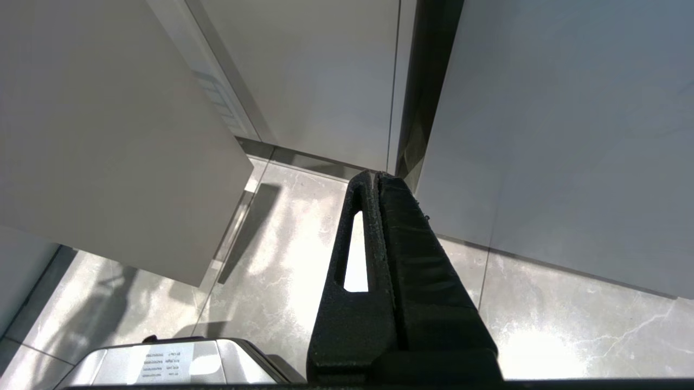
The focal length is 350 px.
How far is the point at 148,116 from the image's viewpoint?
48.1cm

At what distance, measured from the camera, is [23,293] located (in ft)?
2.50

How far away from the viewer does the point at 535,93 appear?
1.180 feet

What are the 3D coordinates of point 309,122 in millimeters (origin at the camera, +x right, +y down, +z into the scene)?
(-85, -142, 704)

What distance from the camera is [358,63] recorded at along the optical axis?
0.52 m

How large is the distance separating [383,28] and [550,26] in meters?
0.22

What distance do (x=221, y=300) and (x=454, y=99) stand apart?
675 millimetres

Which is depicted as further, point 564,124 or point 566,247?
point 566,247

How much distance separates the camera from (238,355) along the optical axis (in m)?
0.54

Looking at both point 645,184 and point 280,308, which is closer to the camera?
point 645,184

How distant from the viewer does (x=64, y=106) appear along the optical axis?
1.214 ft

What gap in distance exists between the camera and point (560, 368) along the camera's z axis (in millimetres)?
747

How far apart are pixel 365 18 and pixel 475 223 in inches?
17.67

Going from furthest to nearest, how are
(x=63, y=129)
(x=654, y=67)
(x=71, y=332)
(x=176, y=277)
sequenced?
(x=71, y=332) → (x=176, y=277) → (x=63, y=129) → (x=654, y=67)

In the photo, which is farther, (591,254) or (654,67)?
(591,254)

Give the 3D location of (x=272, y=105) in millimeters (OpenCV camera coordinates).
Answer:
(-156, -172, 689)

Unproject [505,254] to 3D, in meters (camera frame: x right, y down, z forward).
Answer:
(0.371, 0.148, 0.849)

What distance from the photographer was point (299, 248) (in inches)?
33.22

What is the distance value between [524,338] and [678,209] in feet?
1.47

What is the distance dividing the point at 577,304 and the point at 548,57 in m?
0.70

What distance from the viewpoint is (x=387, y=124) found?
63.9cm

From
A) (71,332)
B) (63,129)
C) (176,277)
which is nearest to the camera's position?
(63,129)

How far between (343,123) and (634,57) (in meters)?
0.46
